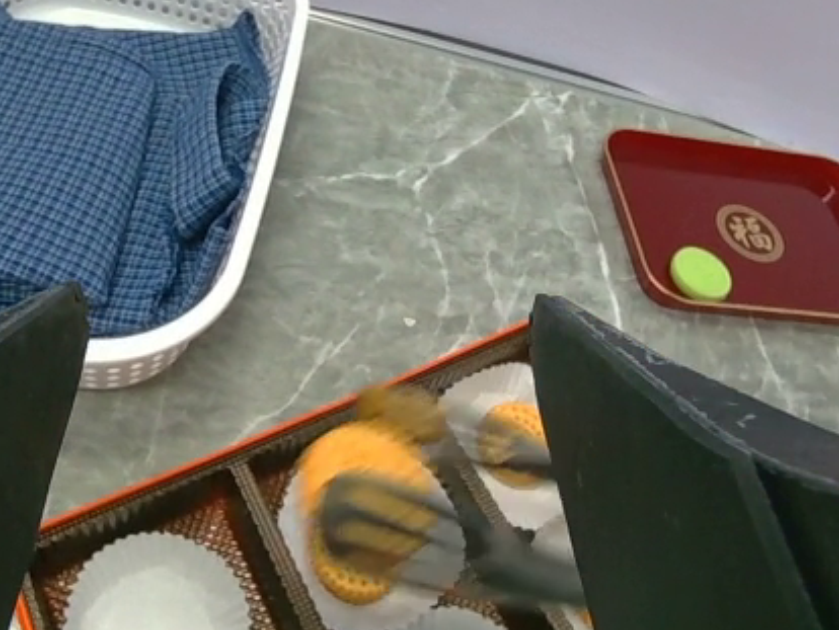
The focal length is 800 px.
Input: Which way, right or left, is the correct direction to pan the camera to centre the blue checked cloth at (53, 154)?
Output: left
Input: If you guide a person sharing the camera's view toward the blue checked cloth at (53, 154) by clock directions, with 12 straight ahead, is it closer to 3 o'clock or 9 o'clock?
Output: 9 o'clock
